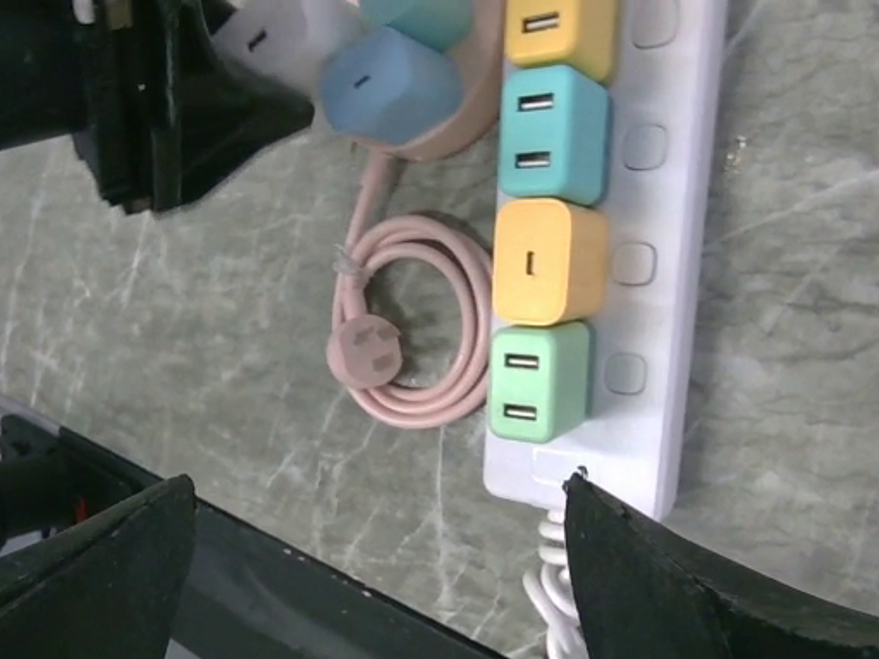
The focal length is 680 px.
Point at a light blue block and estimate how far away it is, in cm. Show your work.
Location: (556, 112)
Edges: (552, 197), (558, 66)
Size in the image = √((558 − 552)² + (197 − 66)²) = 131 px
Real size ≈ 4.0 cm
Distance = focal length × real size / size in the image = 680 × 4.0 / 131 = 20.8 cm
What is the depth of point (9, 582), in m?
0.087
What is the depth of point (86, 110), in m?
0.219
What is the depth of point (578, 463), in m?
0.277
